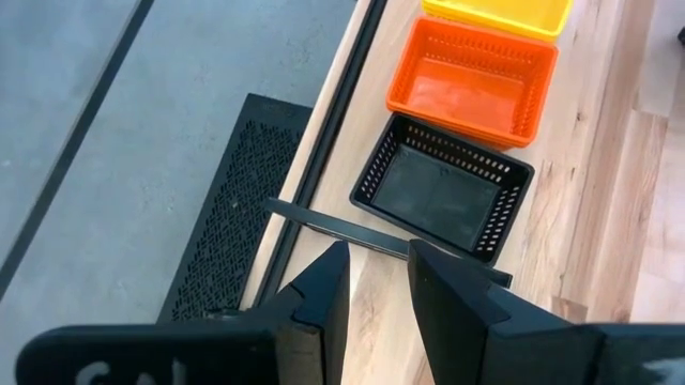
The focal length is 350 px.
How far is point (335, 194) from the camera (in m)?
0.43
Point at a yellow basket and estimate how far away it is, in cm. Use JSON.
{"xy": [533, 17], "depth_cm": 38.8}
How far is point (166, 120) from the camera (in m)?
1.54
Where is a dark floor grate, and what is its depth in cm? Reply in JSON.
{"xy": [210, 279], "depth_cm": 75.2}
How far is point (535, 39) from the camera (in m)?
0.37
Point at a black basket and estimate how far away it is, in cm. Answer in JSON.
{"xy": [439, 185], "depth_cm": 41.0}
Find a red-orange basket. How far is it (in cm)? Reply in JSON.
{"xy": [472, 79], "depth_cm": 42.6}
